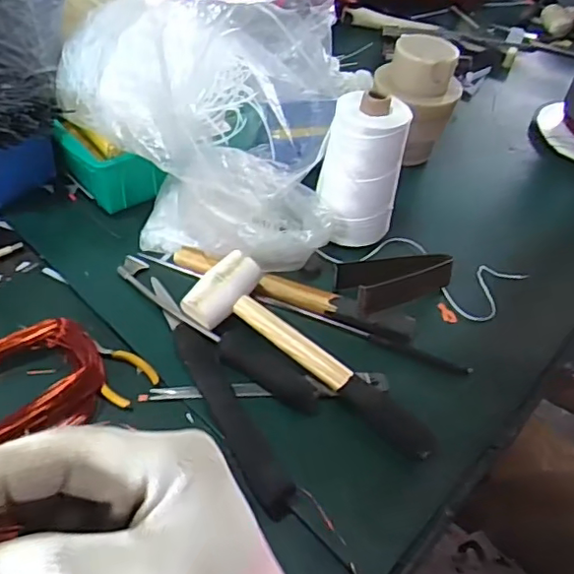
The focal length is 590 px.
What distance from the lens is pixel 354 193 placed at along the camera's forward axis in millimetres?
651

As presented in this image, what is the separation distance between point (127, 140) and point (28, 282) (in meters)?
0.18

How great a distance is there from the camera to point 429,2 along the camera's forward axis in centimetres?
126.3

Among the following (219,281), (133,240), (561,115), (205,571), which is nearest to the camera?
(205,571)

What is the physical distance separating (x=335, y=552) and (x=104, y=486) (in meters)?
0.31

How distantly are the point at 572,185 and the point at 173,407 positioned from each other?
721mm

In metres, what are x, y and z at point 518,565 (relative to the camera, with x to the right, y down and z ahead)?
(0.433, 0.521, 1.143)

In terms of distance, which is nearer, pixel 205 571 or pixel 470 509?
pixel 205 571

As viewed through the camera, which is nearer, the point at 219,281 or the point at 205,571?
the point at 205,571

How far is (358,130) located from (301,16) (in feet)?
1.04

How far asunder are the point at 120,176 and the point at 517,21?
1.02m

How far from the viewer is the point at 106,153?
66.7 centimetres

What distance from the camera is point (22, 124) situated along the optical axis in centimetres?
60.9

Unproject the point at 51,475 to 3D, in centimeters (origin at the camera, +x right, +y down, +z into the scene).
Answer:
(-7.5, 6.0, 18.8)

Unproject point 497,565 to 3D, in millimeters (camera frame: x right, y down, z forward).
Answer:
(398, 526, 1152)

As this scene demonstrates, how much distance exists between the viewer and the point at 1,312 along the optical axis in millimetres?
585

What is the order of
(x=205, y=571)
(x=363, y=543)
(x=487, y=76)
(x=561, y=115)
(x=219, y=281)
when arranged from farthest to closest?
(x=487, y=76) → (x=561, y=115) → (x=219, y=281) → (x=363, y=543) → (x=205, y=571)

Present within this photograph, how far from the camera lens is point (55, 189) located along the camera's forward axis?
0.71 meters

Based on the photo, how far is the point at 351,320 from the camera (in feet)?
1.97

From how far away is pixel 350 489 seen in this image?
0.48 meters

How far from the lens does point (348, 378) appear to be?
0.53m

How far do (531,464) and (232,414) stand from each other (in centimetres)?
67.3

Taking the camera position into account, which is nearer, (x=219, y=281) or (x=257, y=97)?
(x=219, y=281)
